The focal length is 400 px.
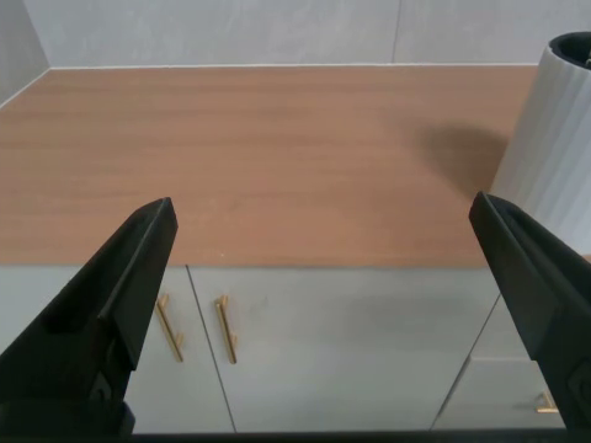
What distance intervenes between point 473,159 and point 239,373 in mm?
518

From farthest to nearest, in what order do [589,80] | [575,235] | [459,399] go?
[459,399]
[575,235]
[589,80]

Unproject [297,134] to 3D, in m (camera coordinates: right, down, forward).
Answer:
(0.003, -0.144, 0.666)

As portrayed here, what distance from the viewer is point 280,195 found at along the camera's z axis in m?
0.539

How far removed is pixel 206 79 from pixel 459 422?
88.7cm

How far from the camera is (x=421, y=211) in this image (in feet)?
1.678

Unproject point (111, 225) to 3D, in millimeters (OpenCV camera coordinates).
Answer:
(-226, 5, 489)

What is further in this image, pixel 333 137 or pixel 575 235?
pixel 333 137

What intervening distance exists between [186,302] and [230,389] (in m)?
0.299

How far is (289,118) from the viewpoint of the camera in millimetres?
710

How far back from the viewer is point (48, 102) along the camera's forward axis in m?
0.774

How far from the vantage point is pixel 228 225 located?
49.1 centimetres

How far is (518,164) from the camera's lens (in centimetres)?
43.4

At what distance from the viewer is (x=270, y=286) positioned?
49.6cm

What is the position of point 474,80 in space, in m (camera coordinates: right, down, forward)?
(0.376, -0.296, 0.840)

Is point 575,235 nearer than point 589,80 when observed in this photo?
No

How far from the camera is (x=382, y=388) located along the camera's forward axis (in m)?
0.716

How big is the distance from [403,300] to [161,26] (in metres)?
0.760

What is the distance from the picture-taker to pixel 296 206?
52.0cm

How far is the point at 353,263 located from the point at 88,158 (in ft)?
1.454

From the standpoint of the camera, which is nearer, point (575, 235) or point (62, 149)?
point (575, 235)

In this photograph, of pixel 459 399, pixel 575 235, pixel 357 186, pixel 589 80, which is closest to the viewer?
pixel 589 80

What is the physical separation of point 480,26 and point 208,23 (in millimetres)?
576
